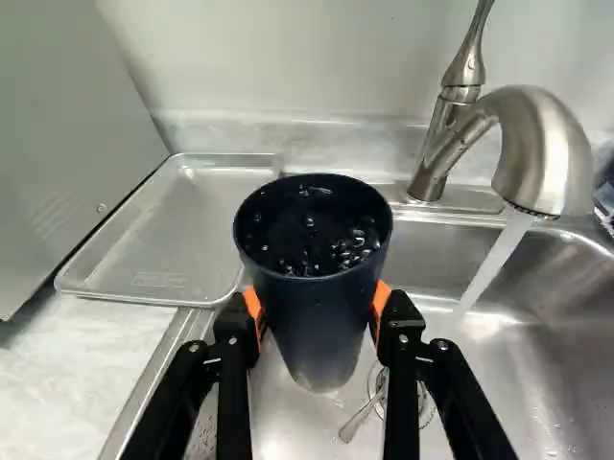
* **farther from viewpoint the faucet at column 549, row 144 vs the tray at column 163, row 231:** The tray
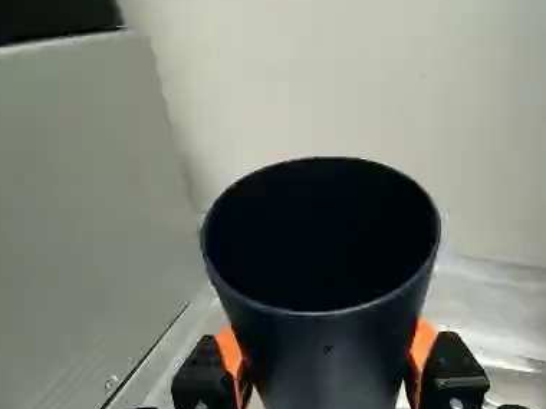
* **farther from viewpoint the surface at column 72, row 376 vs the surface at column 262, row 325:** The surface at column 72, row 376
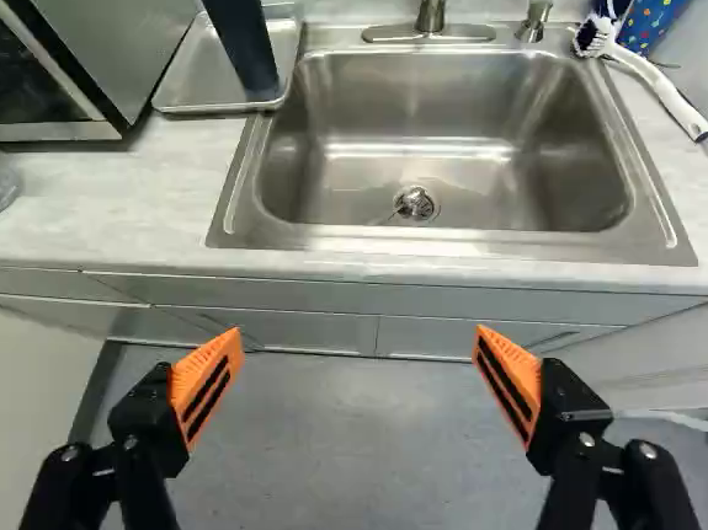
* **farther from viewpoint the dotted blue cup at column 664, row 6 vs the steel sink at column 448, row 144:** The steel sink
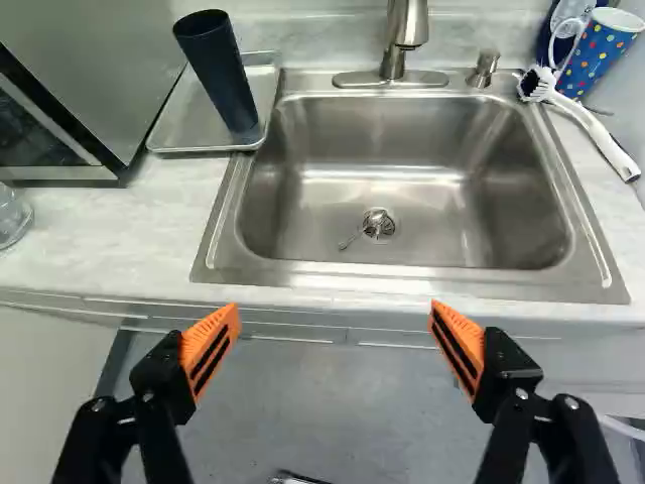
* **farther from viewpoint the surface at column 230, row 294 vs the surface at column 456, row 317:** The surface at column 230, row 294
